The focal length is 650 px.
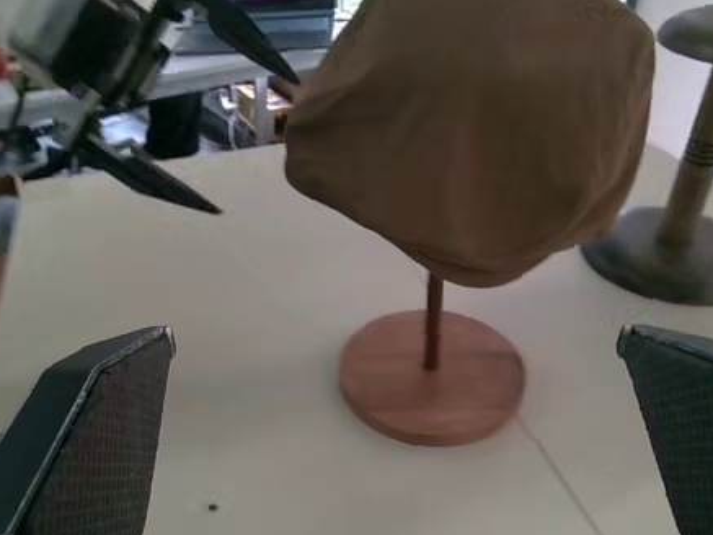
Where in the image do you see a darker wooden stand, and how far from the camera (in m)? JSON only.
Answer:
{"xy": [707, 145], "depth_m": 0.582}

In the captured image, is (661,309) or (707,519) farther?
(661,309)

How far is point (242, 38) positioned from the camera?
1.164 ft

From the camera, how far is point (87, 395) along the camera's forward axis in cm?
6.9

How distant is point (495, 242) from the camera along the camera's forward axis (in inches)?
13.71

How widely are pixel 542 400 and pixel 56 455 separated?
0.45 meters

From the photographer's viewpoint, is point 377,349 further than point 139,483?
Yes

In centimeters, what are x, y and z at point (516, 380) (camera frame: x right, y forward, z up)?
(11.7, 47.9, -8.3)

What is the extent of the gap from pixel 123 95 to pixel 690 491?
0.33 metres

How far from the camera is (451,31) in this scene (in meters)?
0.35

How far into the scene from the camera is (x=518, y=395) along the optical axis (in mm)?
466

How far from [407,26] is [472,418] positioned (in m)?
0.26

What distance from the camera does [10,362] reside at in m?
0.50

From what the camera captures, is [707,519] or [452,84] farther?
[452,84]

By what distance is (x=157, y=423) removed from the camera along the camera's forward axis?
93 mm

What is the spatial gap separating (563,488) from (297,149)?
0.26 m

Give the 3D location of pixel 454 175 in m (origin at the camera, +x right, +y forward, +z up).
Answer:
(0.050, 0.338, 0.047)

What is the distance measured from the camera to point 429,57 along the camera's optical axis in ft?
1.14

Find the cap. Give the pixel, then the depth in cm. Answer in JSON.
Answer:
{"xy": [477, 111], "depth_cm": 34.1}
